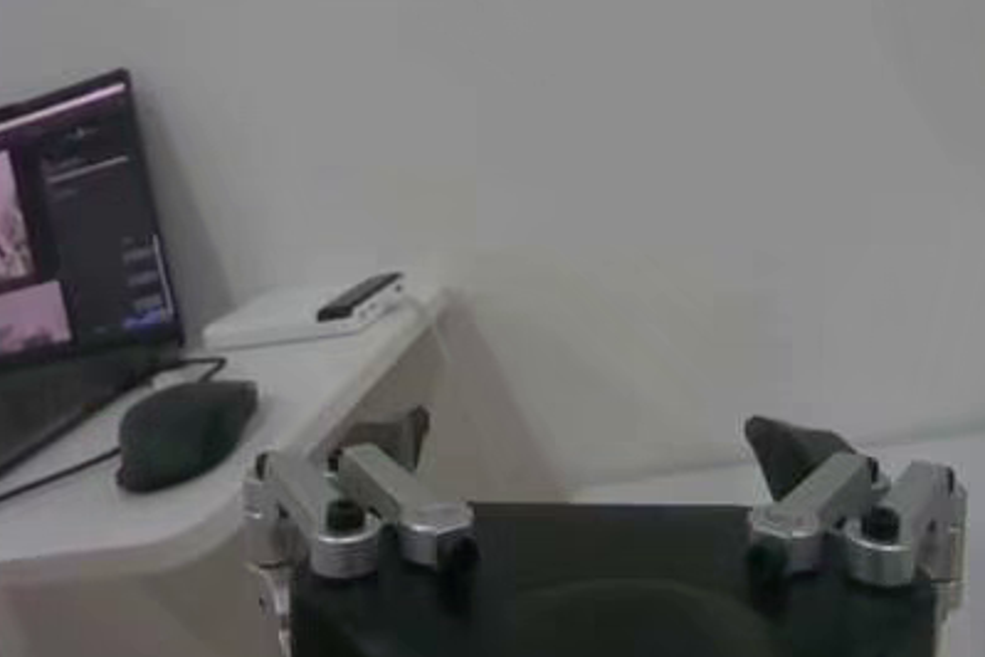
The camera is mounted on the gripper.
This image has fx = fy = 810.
[INFO] width across the mouse: 0.081m.
[INFO] closer to camera (the mouse vs the laptop): The mouse.
[INFO] the side table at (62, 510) z distance from camera: 0.443m.
